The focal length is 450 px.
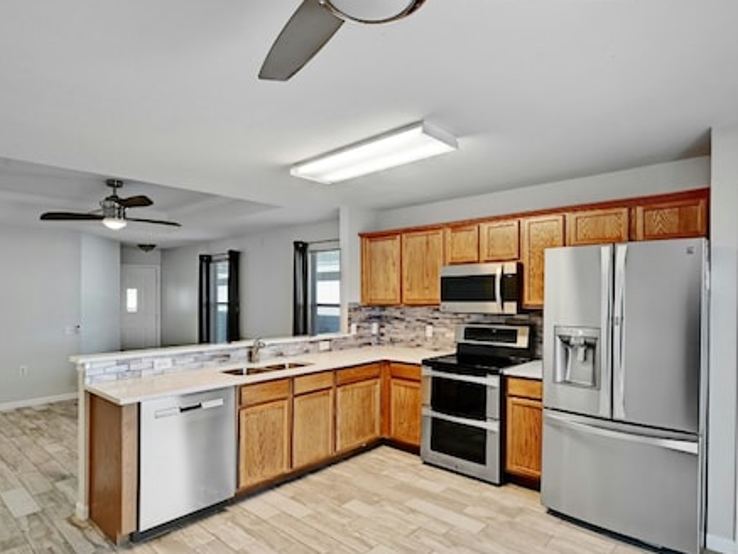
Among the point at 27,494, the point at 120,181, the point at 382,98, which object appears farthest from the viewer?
the point at 120,181

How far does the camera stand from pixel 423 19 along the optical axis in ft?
5.29

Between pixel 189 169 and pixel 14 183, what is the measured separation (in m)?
2.10

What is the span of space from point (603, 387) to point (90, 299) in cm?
678

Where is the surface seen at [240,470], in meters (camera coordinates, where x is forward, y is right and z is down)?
(3.13, -0.88, 1.35)

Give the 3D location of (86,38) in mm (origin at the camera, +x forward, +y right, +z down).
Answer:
(1793, -1044, -886)

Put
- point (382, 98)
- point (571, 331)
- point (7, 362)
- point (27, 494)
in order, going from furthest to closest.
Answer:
1. point (7, 362)
2. point (27, 494)
3. point (571, 331)
4. point (382, 98)

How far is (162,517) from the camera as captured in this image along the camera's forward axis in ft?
9.01

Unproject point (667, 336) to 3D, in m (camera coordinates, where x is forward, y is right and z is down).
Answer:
(2.41, 1.70, 0.34)

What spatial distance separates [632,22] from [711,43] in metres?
0.39

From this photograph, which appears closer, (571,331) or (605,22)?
(605,22)

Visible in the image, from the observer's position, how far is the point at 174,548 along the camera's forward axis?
2594mm

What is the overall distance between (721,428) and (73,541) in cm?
381

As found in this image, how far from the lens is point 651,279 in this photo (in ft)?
8.16

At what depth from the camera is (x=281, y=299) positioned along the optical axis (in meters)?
6.28

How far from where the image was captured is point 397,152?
9.55 ft

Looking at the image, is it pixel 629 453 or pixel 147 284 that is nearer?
pixel 629 453

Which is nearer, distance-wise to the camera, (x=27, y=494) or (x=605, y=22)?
(x=605, y=22)

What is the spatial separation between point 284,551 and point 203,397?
1064 mm

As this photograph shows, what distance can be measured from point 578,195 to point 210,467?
349cm

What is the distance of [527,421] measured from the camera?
3.21 metres

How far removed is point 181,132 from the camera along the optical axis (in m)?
2.79

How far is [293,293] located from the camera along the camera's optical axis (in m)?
6.05
